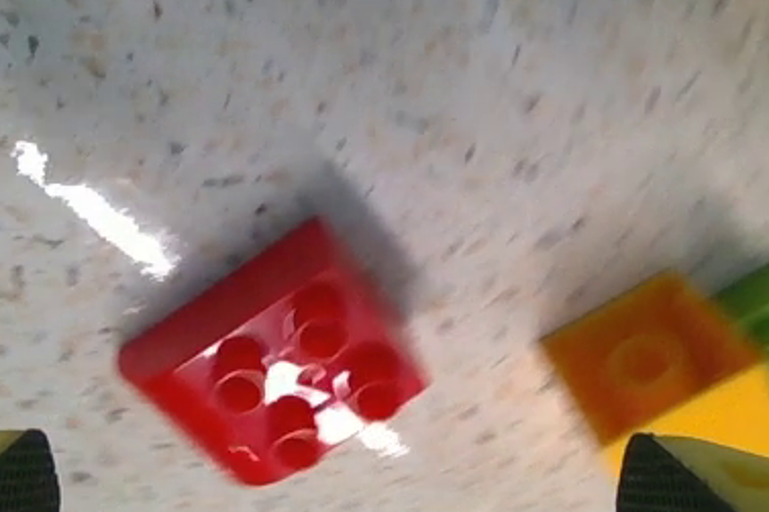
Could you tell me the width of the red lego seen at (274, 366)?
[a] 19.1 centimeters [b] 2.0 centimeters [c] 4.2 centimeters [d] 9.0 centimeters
c
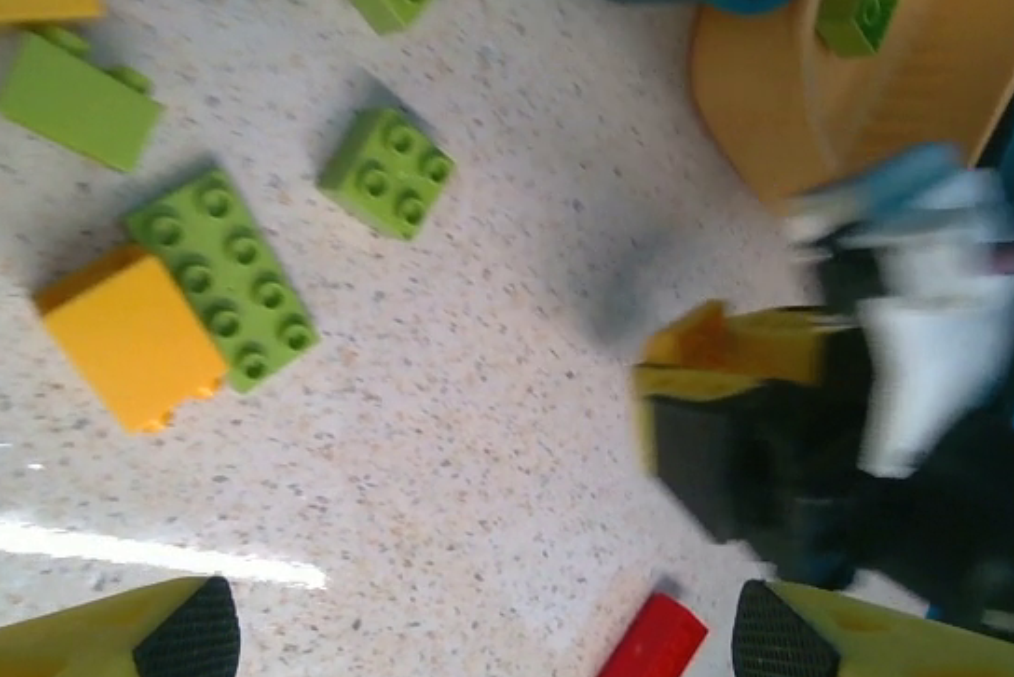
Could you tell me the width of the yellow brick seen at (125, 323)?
3.0 centimeters.
